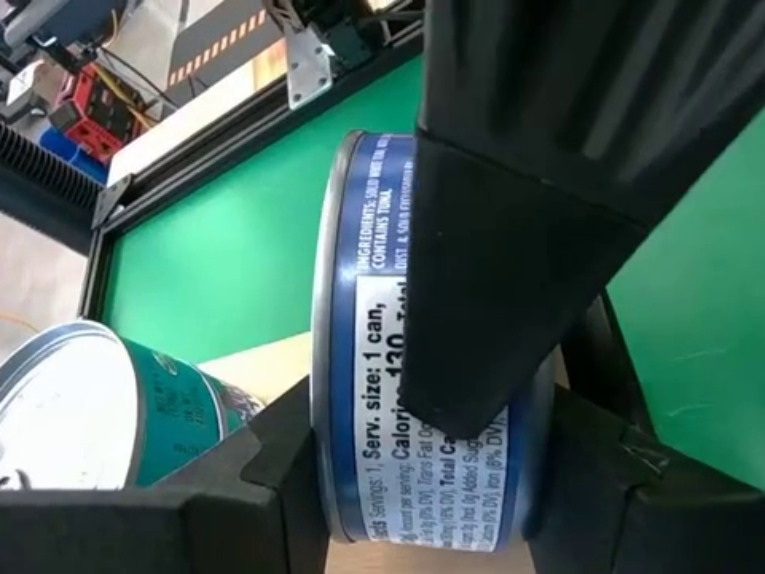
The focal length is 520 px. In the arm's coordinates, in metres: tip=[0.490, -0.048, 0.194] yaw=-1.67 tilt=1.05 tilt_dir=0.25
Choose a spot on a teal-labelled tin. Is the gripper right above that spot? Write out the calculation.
Teal-labelled tin: pixel (82, 415)
Where the gripper would land: (596, 526)
Error right in the image: about -0.093 m
Error up in the image: about 0.005 m
Image right, in the arm's axes = (cos(yaw), sin(yaw)) = (cos(-1.67), sin(-1.67)) = (-0.099, -0.995)
Image up, in the arm's axes = (-sin(yaw), cos(yaw)) = (0.995, -0.099)
Move = error right * image right + error up * image up = -0.093 * (-0.099, -0.995) + 0.005 * (0.995, -0.099) = (0.014, 0.092) m
Target = tip + move = (0.490, -0.048) + (0.014, 0.092) = (0.504, 0.044) m
Length of the move = sqrt(0.014^2 + 0.092^2) = 0.093 m
Lined up (within 0.02 m)? 0.093 >= 0.02, so no
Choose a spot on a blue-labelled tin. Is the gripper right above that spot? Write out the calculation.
Blue-labelled tin: pixel (372, 359)
Where the gripper would land: (596, 526)
Error right in the image: about 0.008 m, ignoring height (the point only appears left of the landing spot because of the viewpoint)
Error up in the image: about -0.012 m, ignoring height (the point only appears above the landing spot because of the viewpoint)
Image right, in the arm's axes = (cos(yaw), sin(yaw)) = (cos(-1.67), sin(-1.67)) = (-0.099, -0.995)
Image up, in the arm's axes = (-sin(yaw), cos(yaw)) = (0.995, -0.099)
Move = error right * image right + error up * image up = 0.008 * (-0.099, -0.995) + (-0.012) * (0.995, -0.099) = (-0.013, -0.007) m
Target = tip + move = (0.490, -0.048) + (-0.013, -0.007) = (0.477, -0.055) m
Length of the move = sqrt((-0.013)^2 + (-0.007)^2) = 0.015 m
Lined up (within 0.02 m)? 0.015 < 0.02, so yes
